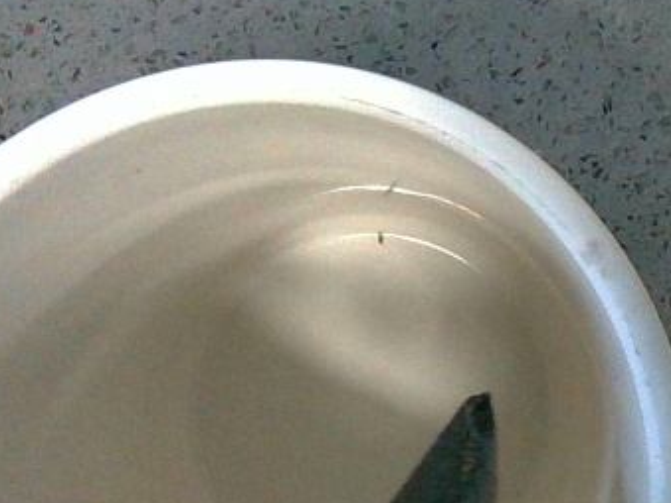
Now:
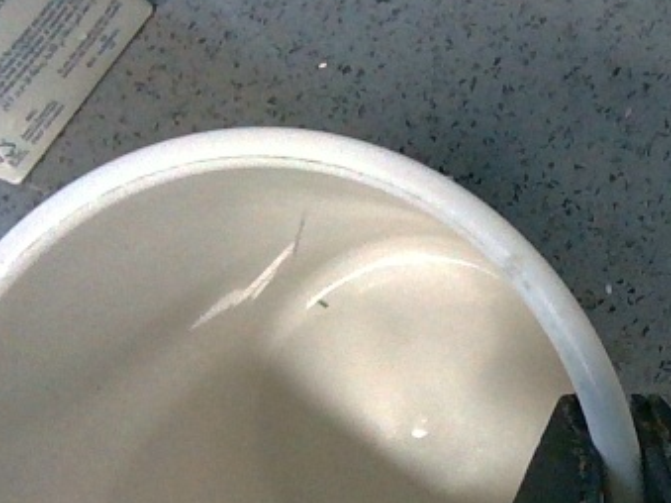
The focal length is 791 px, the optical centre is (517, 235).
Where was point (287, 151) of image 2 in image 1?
moved
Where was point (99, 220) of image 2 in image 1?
moved
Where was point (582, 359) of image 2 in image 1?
moved
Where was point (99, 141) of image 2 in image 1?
out of view
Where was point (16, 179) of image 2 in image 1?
out of view
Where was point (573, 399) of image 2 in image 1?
on the gripper
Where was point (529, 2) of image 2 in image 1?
out of view
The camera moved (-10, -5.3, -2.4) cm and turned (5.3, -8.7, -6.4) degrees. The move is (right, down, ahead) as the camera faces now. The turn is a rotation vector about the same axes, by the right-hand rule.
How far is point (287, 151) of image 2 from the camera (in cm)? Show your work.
Same point in image 1: it moved, so can't triangulate
Depth by eye ≈ 9.1 cm
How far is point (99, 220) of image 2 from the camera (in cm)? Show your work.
Same point in image 1: it moved, so can't triangulate
Depth by eye ≈ 9.9 cm
